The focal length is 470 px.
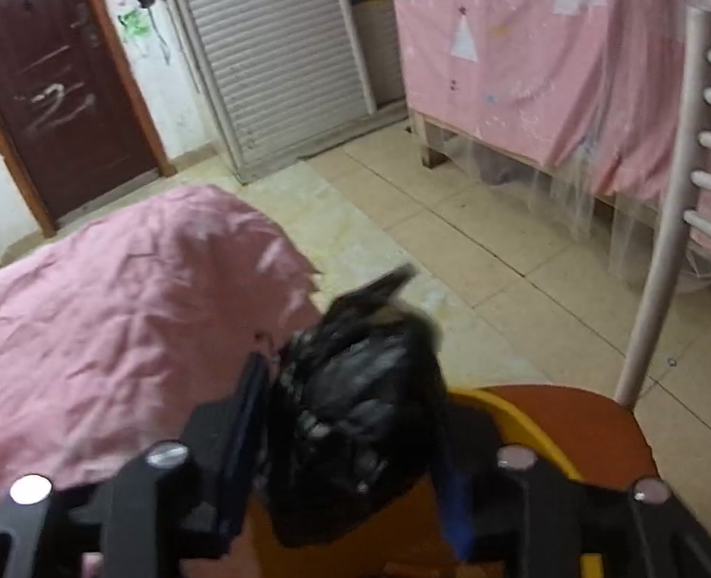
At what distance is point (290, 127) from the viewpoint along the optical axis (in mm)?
2107

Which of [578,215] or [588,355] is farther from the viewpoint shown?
[578,215]

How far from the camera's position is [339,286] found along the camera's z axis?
143.5 centimetres

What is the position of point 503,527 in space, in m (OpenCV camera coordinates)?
(0.024, 0.039, 0.066)

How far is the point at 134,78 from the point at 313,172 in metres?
1.17

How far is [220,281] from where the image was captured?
0.31 metres

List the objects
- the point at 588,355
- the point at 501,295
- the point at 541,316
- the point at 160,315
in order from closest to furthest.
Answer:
the point at 160,315 < the point at 588,355 < the point at 541,316 < the point at 501,295

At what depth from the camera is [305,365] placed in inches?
4.10

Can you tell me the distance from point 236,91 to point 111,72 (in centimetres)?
87.8

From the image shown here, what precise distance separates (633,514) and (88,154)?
9.271 feet

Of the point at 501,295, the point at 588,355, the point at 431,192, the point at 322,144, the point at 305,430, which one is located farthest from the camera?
the point at 322,144

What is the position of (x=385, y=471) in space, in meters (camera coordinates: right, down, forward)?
(0.006, 0.037, 0.090)

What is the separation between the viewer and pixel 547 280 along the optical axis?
1.24 m

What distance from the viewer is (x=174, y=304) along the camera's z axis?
0.847 ft

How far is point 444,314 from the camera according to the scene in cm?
124.5

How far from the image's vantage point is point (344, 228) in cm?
166.7

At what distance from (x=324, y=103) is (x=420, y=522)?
81.06 inches

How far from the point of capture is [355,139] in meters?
2.23

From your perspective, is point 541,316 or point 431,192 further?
point 431,192

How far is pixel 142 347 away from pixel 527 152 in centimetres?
127.5

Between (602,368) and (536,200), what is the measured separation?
586 mm

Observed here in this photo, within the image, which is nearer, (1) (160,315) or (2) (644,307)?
(1) (160,315)

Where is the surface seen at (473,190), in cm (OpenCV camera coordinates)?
(44.1, -36.2, 166.6)
